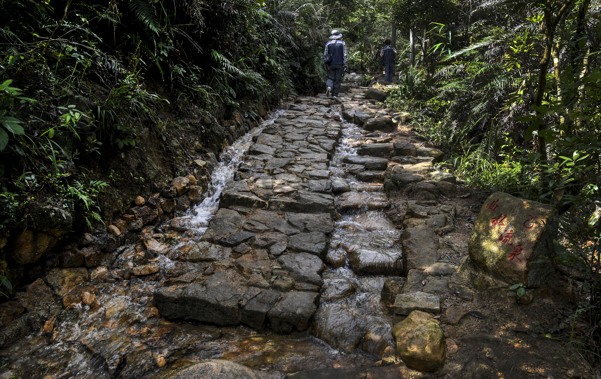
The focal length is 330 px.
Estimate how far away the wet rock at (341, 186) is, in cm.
477.7
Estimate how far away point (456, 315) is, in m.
2.377
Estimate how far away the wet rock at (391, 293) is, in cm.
280.7
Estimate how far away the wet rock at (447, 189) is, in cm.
435.2
